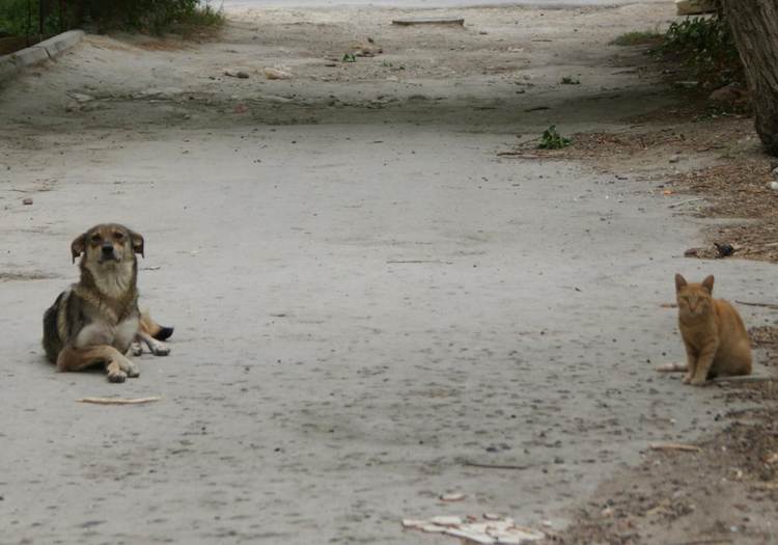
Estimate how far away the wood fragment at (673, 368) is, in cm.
1579.7
